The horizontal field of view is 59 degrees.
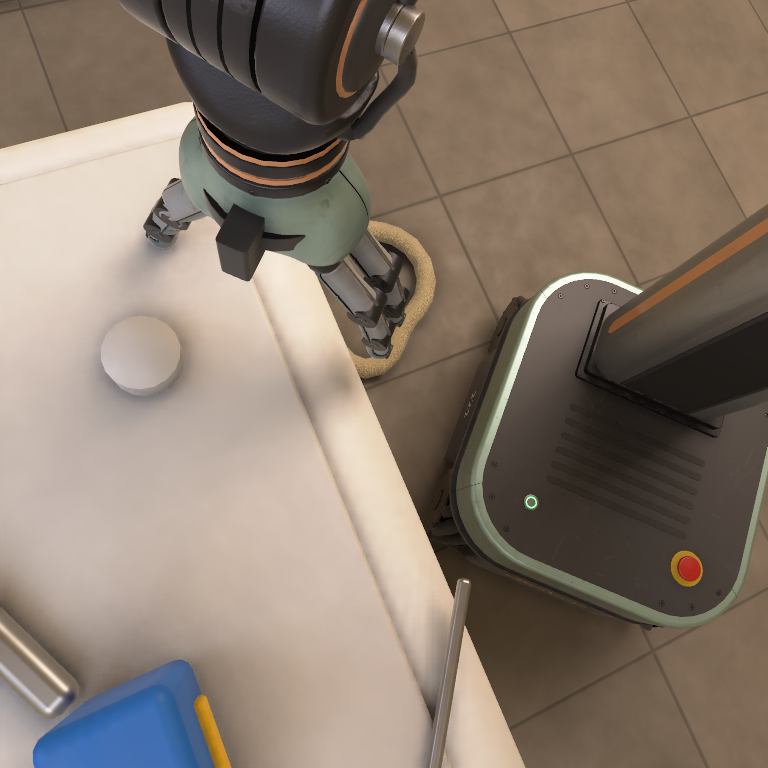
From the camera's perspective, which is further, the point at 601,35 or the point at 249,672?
the point at 601,35

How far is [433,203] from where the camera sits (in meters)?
1.286

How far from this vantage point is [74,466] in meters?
0.383

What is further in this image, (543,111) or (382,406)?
(543,111)

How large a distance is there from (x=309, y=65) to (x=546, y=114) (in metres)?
1.340

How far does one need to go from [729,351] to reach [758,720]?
759mm

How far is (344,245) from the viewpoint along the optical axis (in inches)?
12.03

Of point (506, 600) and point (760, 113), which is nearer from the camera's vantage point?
point (506, 600)

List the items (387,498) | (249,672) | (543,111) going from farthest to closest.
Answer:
(543,111) > (387,498) > (249,672)

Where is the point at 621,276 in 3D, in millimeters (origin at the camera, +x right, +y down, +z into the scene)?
(463, -210, 1313)

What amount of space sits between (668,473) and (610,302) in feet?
0.857

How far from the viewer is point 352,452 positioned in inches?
16.62

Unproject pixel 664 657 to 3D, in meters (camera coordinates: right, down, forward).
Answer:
(0.478, 0.466, 1.147)

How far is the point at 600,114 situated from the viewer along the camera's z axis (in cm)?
139.8

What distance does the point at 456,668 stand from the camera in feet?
1.257

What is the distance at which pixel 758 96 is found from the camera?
1.478 metres

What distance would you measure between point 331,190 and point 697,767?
1.223 metres

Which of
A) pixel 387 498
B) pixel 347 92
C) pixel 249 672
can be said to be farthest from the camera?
pixel 387 498

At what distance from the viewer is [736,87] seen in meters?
1.474

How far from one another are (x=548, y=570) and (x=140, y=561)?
649 millimetres

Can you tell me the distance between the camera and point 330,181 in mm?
277

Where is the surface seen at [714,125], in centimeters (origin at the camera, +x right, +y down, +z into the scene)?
(70.6, -55.3, 143.9)

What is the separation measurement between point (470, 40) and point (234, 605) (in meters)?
1.337
